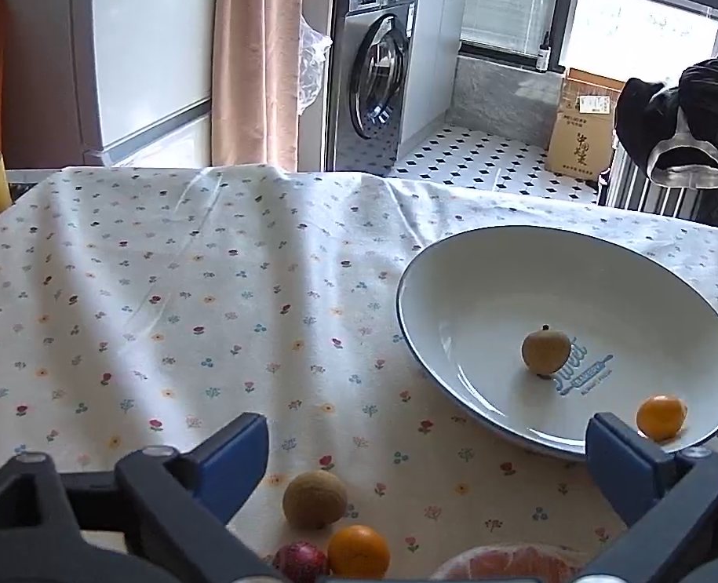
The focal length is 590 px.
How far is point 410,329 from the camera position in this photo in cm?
30.6

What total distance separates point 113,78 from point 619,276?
88.8 cm

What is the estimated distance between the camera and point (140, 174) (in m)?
0.519

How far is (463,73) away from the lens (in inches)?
107.90

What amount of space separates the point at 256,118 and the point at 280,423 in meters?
1.074

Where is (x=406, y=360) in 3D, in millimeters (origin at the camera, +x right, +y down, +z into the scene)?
(27, 40, 333)

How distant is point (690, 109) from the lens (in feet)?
3.426

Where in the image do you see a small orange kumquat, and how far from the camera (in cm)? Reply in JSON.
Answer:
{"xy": [661, 417], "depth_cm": 26.4}

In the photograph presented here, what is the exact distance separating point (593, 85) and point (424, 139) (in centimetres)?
81.1

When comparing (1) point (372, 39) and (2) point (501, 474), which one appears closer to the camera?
(2) point (501, 474)

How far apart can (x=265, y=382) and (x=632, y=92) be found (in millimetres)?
1115

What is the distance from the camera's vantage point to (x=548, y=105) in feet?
8.676

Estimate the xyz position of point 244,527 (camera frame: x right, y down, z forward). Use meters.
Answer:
(-0.053, 0.104, 0.242)

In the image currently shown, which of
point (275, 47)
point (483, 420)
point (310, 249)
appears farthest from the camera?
point (275, 47)

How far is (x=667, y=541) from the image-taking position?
0.064m

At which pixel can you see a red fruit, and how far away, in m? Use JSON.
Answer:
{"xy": [301, 562], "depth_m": 0.208}

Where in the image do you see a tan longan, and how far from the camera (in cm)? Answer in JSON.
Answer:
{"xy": [544, 347], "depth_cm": 31.5}

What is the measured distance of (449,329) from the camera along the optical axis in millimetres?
342

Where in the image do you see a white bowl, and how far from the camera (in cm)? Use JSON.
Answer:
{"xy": [437, 301], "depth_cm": 34.7}

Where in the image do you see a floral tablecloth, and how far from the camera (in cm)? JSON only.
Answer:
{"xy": [123, 309], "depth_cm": 35.3}

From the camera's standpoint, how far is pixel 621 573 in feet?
0.195

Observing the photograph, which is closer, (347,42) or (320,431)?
(320,431)
